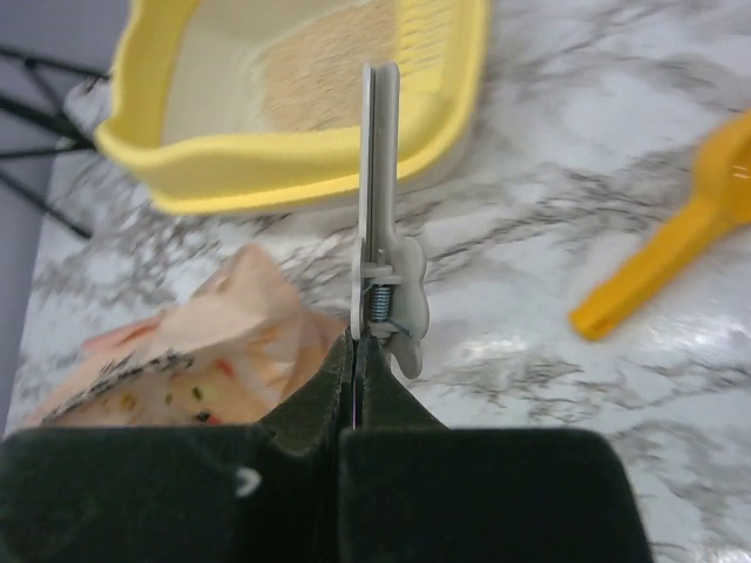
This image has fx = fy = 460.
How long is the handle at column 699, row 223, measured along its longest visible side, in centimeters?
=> 11.0 centimeters.
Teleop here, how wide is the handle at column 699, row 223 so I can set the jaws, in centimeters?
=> 2.5 centimeters.
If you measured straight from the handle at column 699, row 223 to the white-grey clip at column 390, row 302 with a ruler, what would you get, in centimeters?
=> 23.1 centimeters.
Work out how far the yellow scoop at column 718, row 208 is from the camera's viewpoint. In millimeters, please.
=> 275 millimeters.
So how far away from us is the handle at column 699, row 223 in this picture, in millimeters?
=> 278 millimeters.
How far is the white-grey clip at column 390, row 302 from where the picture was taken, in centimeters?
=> 15.8 centimeters.
